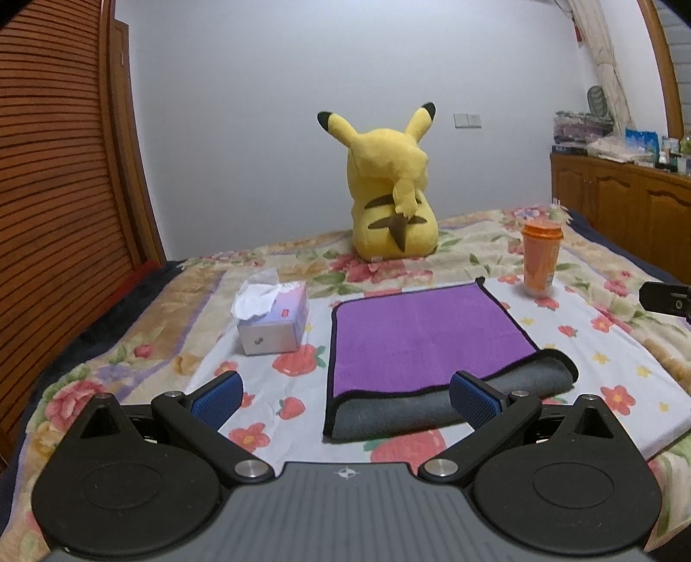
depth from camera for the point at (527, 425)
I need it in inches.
It's roughly 3.1 in from the lens.

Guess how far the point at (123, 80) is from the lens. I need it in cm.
About 124.4 cm.

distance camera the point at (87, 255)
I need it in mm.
I'd say 617 mm.

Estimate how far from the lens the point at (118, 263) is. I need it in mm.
It's about 757 mm away.

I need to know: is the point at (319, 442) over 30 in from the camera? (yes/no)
no

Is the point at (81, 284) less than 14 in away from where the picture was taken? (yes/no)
no

